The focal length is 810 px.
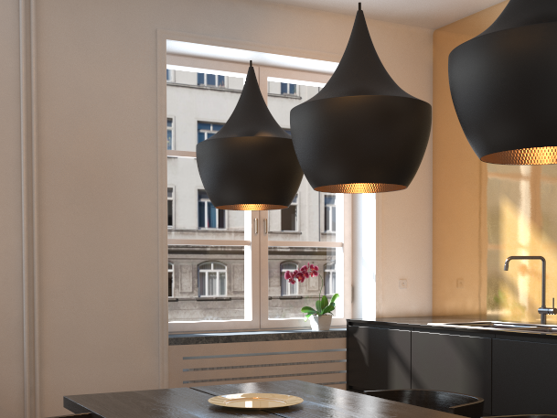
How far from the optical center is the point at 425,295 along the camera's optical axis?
17.8ft

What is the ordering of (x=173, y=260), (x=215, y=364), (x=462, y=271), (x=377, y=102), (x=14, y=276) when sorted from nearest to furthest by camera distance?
1. (x=377, y=102)
2. (x=14, y=276)
3. (x=215, y=364)
4. (x=462, y=271)
5. (x=173, y=260)

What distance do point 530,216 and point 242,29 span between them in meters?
1.99

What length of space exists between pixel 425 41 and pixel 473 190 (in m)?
1.09

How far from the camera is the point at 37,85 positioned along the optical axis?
4292 millimetres

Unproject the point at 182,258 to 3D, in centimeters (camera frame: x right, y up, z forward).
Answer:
(-619, -318, 5194)

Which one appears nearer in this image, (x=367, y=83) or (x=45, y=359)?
(x=367, y=83)

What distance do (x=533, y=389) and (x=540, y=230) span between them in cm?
123

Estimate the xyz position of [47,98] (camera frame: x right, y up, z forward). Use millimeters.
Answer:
(-1220, 580, 4309)

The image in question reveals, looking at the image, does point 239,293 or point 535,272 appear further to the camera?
point 239,293

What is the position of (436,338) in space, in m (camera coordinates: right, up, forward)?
(0.85, -0.70, 4.33)

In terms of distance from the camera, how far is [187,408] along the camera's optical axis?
9.38ft

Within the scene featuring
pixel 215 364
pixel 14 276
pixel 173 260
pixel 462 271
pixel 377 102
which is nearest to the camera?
pixel 377 102

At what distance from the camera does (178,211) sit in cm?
5235

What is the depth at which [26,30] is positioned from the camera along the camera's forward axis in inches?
169

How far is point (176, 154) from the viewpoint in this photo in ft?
16.1

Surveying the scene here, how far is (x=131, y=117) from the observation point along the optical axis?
4.53 metres

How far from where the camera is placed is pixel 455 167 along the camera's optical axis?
5.34 metres

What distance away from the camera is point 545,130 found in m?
1.66

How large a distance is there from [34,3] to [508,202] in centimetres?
289

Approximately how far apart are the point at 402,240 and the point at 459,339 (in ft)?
4.24

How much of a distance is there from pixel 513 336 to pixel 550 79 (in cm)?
248

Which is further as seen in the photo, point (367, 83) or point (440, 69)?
point (440, 69)
